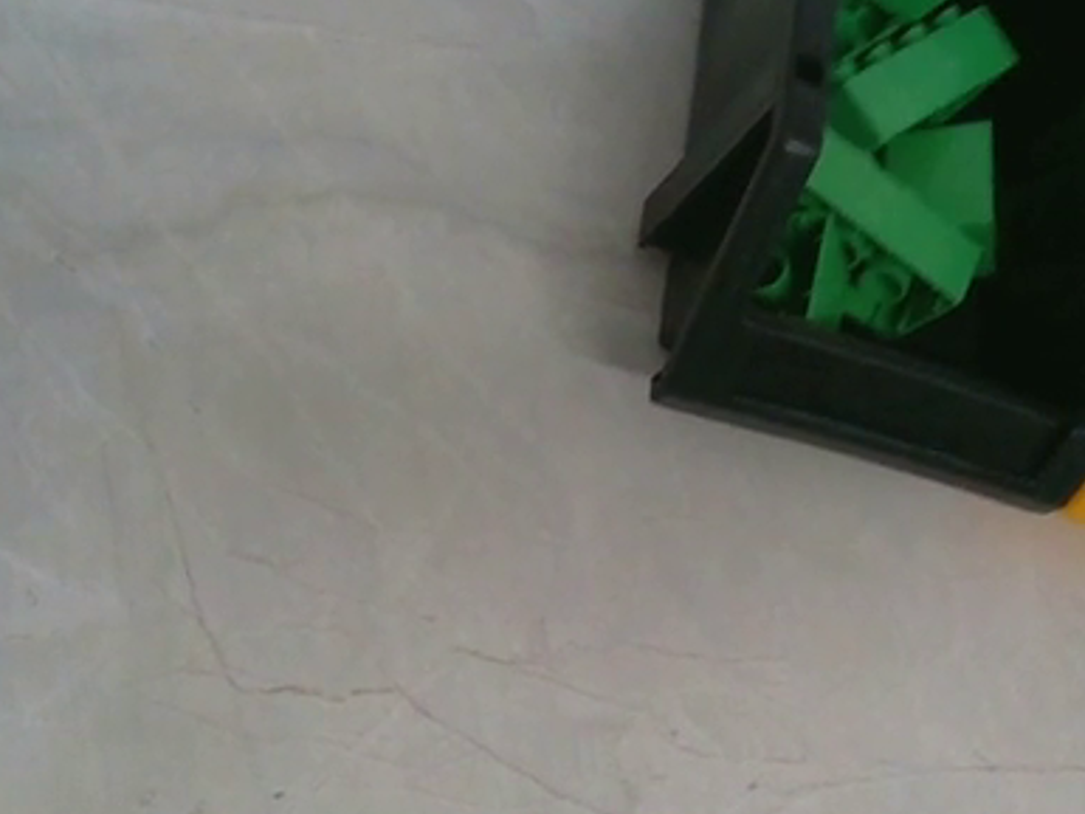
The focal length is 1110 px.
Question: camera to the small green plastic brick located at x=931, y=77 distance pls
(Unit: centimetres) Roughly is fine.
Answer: The camera is 30 centimetres from the small green plastic brick located at x=931, y=77.

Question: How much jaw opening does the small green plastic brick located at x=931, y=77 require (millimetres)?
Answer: I'd put it at 22 millimetres.

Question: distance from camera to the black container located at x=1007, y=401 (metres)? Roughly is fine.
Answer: Close to 0.27 metres.

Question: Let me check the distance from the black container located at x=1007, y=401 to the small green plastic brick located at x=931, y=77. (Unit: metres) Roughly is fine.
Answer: Close to 0.10 metres.

